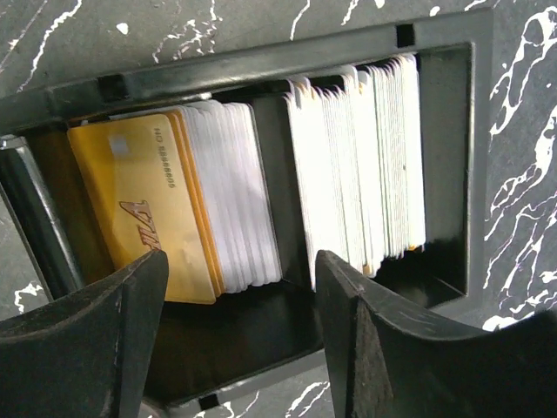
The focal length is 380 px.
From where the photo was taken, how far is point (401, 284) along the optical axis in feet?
0.576

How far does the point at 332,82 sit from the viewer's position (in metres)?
0.147

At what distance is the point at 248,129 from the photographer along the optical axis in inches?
6.07

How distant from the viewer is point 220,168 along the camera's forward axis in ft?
0.503

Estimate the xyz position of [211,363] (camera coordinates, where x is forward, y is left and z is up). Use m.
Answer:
(0.147, 0.026, -0.061)

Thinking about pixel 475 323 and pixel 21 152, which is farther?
pixel 475 323

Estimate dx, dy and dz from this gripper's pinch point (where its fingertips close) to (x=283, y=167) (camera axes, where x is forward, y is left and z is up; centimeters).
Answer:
(0.4, -1.7, 3.6)

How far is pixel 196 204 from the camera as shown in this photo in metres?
0.154

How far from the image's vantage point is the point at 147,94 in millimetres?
101

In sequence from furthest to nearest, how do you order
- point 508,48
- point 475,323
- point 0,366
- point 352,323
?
point 475,323 → point 508,48 → point 352,323 → point 0,366

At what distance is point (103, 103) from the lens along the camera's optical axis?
0.320 ft

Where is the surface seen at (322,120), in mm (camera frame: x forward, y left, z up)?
(146, -17, 34)

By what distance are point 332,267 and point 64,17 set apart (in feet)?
0.488

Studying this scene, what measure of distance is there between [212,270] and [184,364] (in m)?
0.040

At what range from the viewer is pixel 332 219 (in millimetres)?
160

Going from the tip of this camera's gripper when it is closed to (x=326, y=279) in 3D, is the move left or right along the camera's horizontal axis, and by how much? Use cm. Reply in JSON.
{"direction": "right", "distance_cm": 3.2}

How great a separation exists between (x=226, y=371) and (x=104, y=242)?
77 mm

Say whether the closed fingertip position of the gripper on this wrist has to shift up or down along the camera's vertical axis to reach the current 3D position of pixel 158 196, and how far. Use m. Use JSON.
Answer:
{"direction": "up", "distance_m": 0.024}

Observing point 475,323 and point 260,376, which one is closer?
point 260,376

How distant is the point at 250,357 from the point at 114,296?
0.073 m

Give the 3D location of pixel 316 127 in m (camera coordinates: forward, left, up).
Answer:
(0.146, -0.014, 0.031)

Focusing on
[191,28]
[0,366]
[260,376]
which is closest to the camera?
[0,366]

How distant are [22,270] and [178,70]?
0.140 meters

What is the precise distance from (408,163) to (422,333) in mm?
114

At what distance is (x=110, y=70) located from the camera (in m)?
0.164

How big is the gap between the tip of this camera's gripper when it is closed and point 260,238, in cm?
2.4

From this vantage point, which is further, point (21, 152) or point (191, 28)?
point (191, 28)
